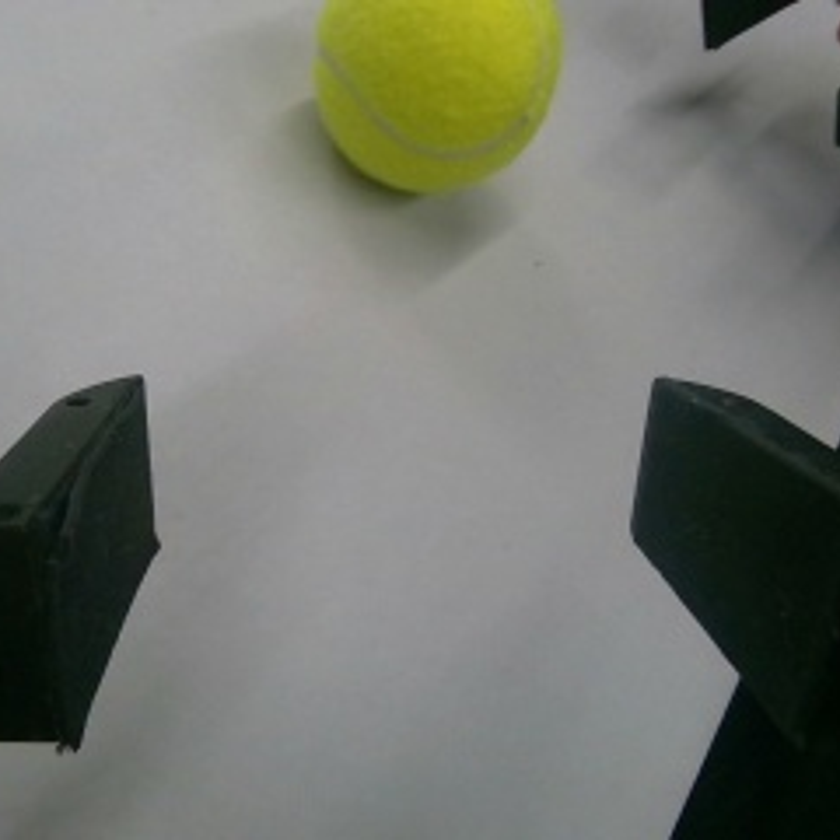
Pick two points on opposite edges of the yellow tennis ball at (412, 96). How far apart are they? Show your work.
Actual span ≈ 5.9 cm
Edges: (320, 96), (551, 96)
Span in the image = 551 - 320 = 231 px
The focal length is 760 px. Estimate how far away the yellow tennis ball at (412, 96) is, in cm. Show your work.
Distance = focal length × actual span / span in the image = 760 × 5.9 / 231 = 19.4 cm
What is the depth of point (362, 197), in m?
0.224
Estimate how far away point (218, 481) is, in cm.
16.9
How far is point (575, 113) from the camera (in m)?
0.288
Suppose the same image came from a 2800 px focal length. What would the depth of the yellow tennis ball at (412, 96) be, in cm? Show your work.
Distance = focal length × actual span / span in the image = 2800 × 5.9 / 231 = 71.5 cm
